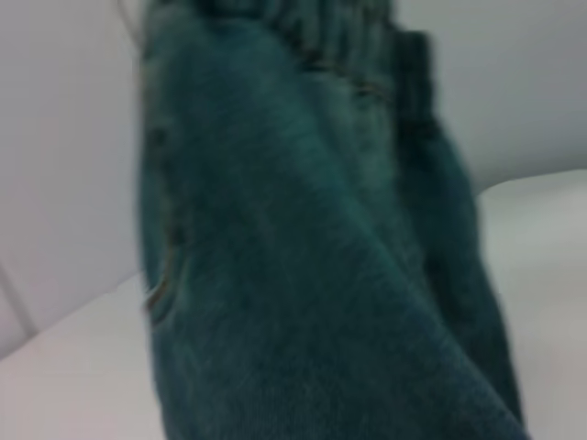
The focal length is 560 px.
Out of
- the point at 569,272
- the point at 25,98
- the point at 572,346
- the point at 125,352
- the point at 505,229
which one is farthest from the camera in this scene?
the point at 25,98

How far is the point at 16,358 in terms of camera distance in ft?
2.56

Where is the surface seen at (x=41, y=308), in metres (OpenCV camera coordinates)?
(-0.366, 0.128, 0.842)

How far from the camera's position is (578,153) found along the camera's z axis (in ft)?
2.05

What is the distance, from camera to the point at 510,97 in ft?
2.11

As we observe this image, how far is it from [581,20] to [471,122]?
157 millimetres

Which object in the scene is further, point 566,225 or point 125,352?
point 125,352

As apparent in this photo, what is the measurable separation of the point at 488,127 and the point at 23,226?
0.66 m

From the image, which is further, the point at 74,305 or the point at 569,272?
the point at 74,305

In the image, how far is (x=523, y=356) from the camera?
352 millimetres

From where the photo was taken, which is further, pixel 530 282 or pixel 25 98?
pixel 25 98

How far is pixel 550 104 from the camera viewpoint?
2.041 ft

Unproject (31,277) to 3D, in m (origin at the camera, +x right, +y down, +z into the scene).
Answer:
(-0.378, 0.081, 0.835)

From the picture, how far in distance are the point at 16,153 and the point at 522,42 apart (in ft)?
2.26

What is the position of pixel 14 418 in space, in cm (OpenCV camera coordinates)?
(-28.3, 20.4, 58.6)

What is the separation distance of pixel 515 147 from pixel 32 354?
680mm

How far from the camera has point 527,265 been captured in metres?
0.45

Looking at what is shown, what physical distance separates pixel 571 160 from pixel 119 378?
0.54m

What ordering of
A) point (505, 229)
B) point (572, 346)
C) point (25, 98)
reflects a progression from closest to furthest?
1. point (572, 346)
2. point (505, 229)
3. point (25, 98)

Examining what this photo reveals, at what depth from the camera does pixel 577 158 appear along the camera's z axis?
627mm

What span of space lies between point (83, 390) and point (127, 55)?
1.851ft

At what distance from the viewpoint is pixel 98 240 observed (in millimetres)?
895

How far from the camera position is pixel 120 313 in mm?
784
